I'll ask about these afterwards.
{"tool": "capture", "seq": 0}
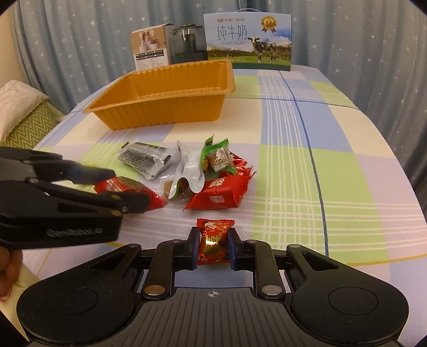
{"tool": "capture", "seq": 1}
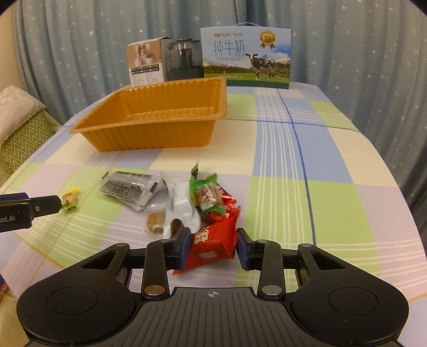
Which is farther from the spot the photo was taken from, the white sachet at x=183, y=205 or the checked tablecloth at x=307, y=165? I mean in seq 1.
the checked tablecloth
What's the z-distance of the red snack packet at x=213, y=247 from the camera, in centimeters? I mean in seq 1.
14.7 cm
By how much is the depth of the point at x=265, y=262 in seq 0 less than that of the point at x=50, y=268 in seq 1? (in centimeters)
8.0 cm
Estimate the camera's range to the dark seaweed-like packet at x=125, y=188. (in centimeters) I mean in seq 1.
22.0 cm
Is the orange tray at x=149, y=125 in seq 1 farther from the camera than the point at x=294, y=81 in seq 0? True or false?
false
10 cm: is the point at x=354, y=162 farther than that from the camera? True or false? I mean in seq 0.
true
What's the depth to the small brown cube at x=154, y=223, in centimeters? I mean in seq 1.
19.0 cm
